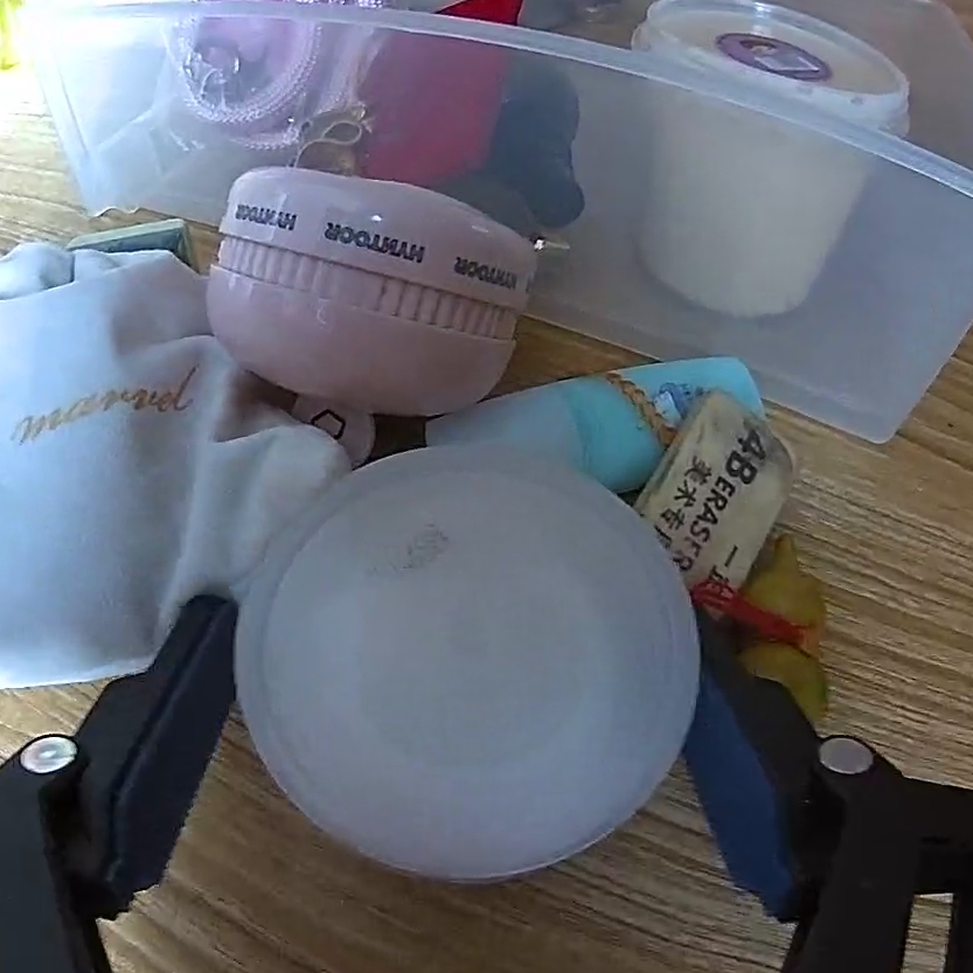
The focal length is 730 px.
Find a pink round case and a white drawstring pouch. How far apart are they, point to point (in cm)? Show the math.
Pink round case: at (346, 289), depth ≈ 11.3 cm
White drawstring pouch: at (87, 468), depth ≈ 10.5 cm
Difference across the image ≈ 5.0 cm
Depth difference = 11.3 − 10.5 = 0.8 cm
Distance = √(difference across the image² + depth difference²) = √(5.0² + 0.8²) = 5.1 cm
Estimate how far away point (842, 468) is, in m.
0.15
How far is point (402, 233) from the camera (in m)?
0.11
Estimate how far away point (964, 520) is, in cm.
13.8
